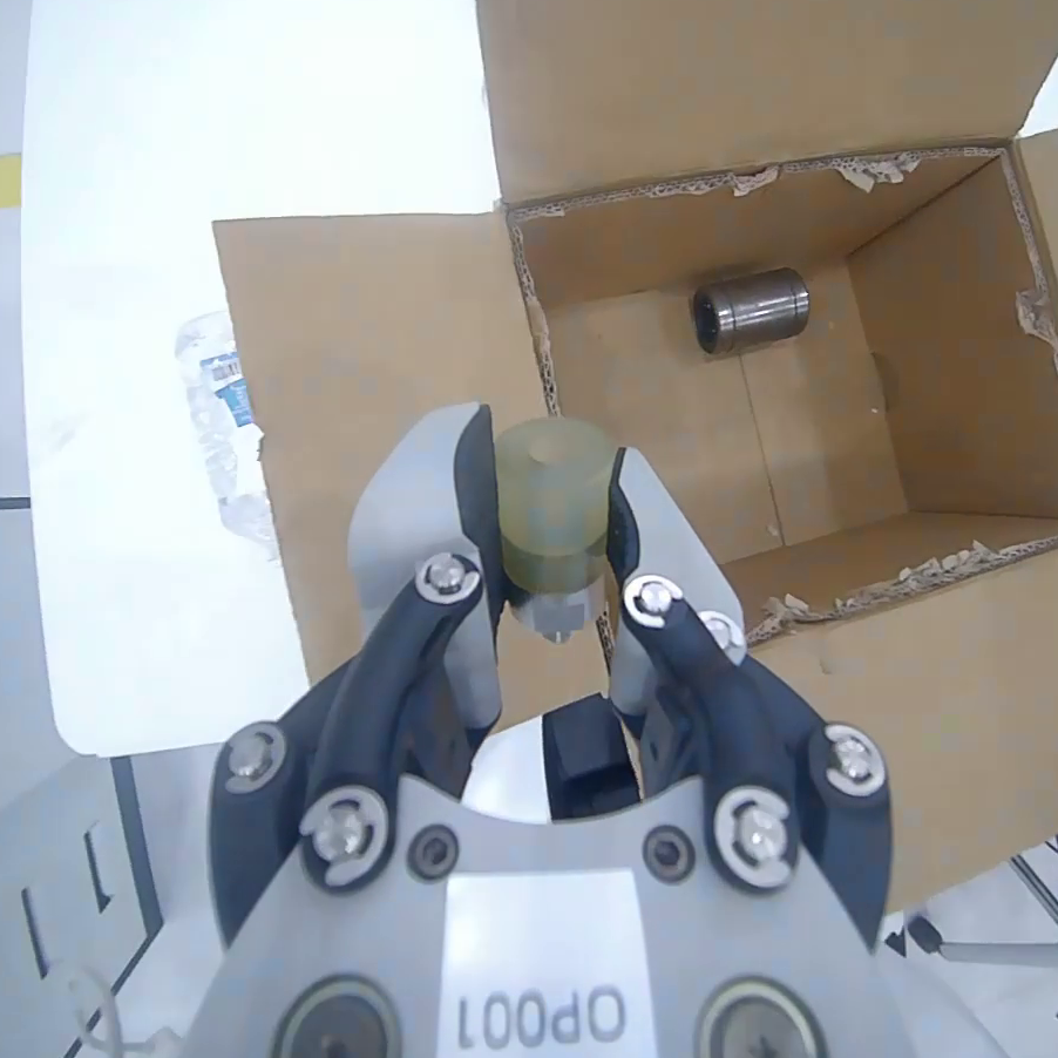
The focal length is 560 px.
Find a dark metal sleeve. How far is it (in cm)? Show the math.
Pixel: (748, 318)
Opposite edges: (693, 326), (809, 297)
Size in the image = sqrt((809 - 693)**2 + (326 - 297)**2) = 120 px
True size ~ 8.3 cm
Distance from the camera = focal length * true size / size in the image = 560 * 8.3 / 120 = 38.7 cm
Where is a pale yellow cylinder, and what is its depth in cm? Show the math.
Pixel: (556, 522)
Opposite edges: (543, 594), (558, 418)
Size in the image = sqrt((558 - 543)**2 + (594 - 418)**2) = 177 px
True size ~ 3.7 cm
Distance from the camera = focal length * true size / size in the image = 560 * 3.7 / 177 = 11.7 cm
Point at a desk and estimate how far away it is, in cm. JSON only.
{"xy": [122, 144], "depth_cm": 38.9}
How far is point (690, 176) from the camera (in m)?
0.278
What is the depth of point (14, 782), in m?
0.612
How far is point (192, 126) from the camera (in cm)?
39.7
